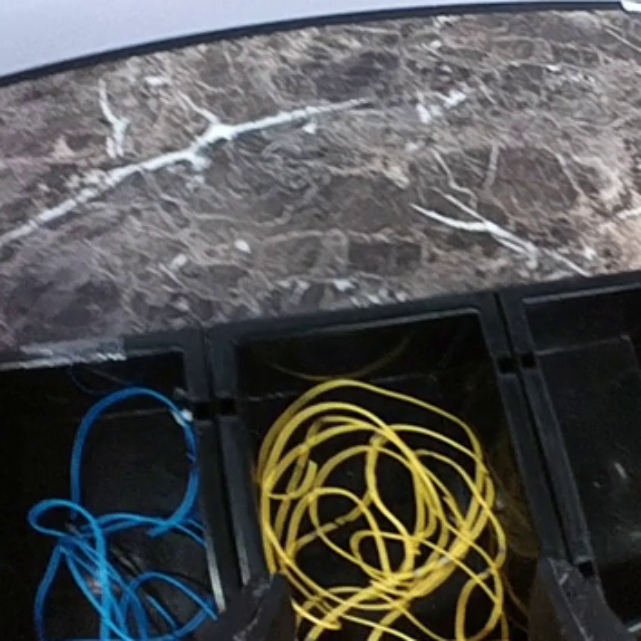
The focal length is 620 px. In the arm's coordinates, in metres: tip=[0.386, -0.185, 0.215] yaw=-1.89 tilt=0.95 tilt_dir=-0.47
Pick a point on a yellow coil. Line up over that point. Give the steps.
Yellow coil: at (448, 540)
Where the gripper would land: (330, 593)
Gap right in the picture ≈ 0.054 m
Gap up in the picture ≈ 0.025 m
Picture right, in the arm's axes = (cos(yaw), sin(yaw)) = (cos(-1.89), sin(-1.89)) = (-0.314, -0.949)
Picture up, in the arm's axes = (-sin(yaw), cos(yaw)) = (0.949, -0.314)
Move = gap right × picture right + gap up × picture up = 0.054 × (-0.314, -0.949) + 0.025 × (0.949, -0.314) = (0.007, -0.059) m
New position = tip + move = (0.386, -0.185) + (0.007, -0.059) = (0.393, -0.244) m
Distance to move = √(0.007² + (-0.059)²) = 0.059 m
Lined up to begin with (within 0.02 m)? 0.059 ≥ 0.02, so no
